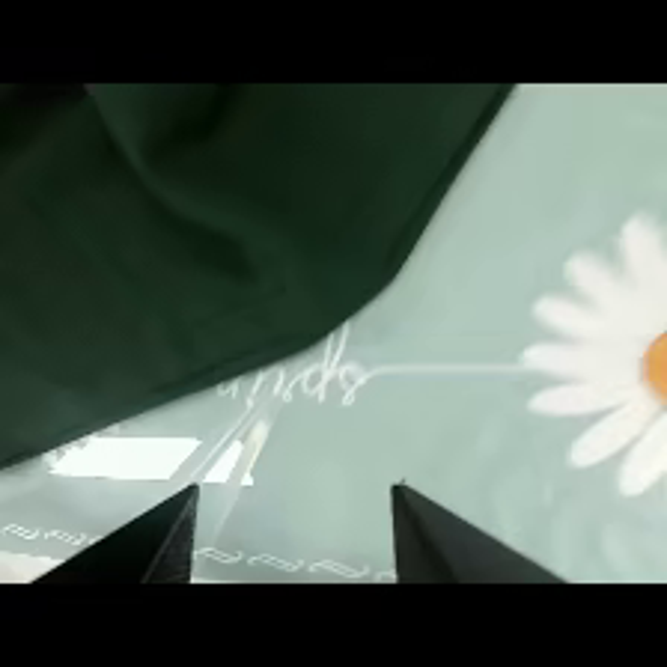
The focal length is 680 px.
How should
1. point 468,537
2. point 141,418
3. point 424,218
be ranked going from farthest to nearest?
point 141,418, point 424,218, point 468,537

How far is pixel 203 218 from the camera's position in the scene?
295 millimetres

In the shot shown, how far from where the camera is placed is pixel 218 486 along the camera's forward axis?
1.220 feet

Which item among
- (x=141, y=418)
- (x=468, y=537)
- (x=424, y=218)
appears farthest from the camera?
(x=141, y=418)

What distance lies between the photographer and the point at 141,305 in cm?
32.7

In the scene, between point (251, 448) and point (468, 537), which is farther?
point (251, 448)

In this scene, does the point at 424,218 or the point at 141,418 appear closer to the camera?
the point at 424,218

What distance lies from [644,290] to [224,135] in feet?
0.568

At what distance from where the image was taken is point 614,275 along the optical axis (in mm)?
253

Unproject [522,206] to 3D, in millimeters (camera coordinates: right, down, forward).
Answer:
(86, -61, 253)

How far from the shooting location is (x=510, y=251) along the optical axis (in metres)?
0.262

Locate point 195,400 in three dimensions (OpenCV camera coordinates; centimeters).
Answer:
(-4.8, 1.5, 34.9)

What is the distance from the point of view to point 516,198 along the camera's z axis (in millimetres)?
253

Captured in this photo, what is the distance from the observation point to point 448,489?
32.3 cm

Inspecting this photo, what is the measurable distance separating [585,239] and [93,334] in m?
0.230

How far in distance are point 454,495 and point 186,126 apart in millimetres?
205

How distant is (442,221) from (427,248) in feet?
0.041

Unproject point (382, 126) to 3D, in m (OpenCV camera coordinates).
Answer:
(0.035, -0.092, 0.257)

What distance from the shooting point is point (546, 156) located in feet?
0.799

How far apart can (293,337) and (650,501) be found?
0.168m

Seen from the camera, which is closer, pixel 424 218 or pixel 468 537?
pixel 468 537

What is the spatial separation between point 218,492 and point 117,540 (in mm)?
226

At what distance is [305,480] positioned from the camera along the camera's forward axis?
35.0 centimetres
